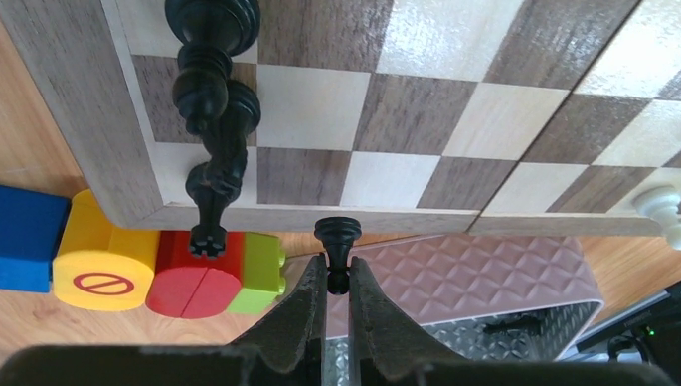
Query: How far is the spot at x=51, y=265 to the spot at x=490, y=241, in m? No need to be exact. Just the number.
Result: 0.20
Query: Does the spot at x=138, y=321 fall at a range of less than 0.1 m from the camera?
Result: no
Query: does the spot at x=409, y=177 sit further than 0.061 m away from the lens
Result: yes
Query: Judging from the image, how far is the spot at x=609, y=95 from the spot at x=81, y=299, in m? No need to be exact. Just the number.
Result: 0.23
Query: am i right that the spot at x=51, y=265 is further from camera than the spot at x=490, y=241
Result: no
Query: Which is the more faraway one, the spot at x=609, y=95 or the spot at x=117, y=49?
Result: spot at x=609, y=95
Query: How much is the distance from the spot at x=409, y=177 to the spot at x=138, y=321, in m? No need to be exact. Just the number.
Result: 0.25
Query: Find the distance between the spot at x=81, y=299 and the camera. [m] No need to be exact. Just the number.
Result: 0.20
